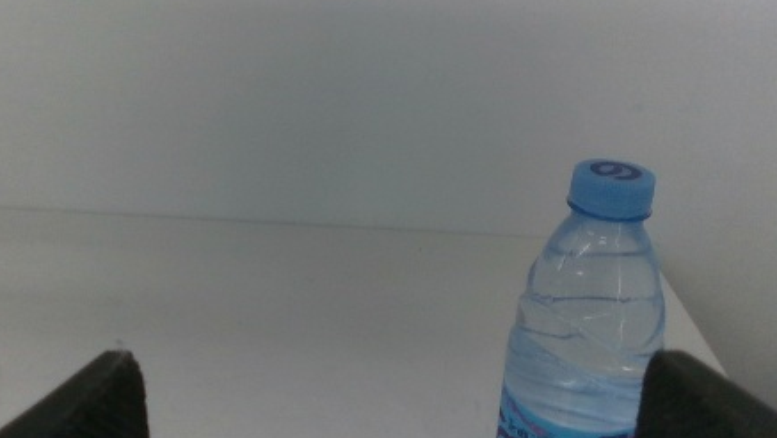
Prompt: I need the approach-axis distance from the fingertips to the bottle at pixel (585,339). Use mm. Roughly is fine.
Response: 185 millimeters

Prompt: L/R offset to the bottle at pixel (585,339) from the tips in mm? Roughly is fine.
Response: right by 88 millimeters

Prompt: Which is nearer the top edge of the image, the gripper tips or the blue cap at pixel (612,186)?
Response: the blue cap at pixel (612,186)

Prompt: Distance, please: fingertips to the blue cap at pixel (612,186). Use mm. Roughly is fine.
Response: 215 millimeters

